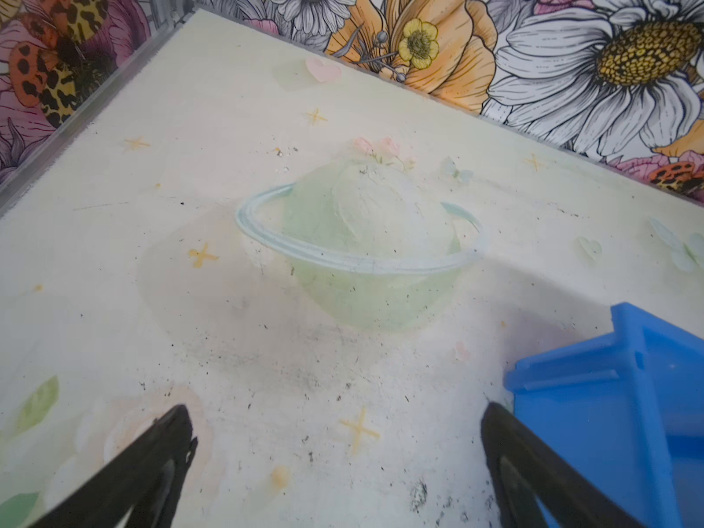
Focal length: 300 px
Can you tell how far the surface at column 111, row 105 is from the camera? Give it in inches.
Roughly 11.4 inches.

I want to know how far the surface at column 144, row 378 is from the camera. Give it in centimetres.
20.4 centimetres, roughly.

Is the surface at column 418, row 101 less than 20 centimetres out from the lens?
No

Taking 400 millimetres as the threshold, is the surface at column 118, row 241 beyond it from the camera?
No

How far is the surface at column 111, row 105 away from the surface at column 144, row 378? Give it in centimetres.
Approximately 26.5 centimetres.

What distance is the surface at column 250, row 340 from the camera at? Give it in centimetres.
It's 23.4 centimetres away.

